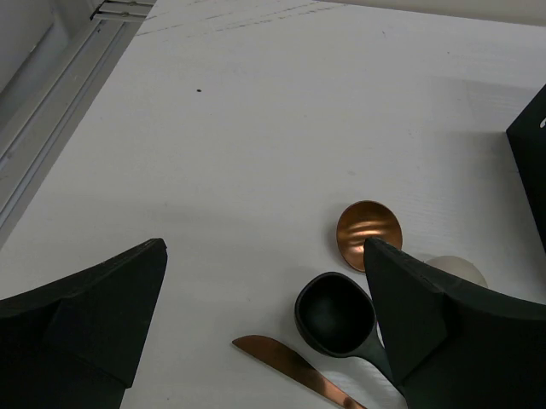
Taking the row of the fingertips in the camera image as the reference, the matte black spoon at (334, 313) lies below it.
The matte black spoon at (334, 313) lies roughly 84 mm from the fingertips.
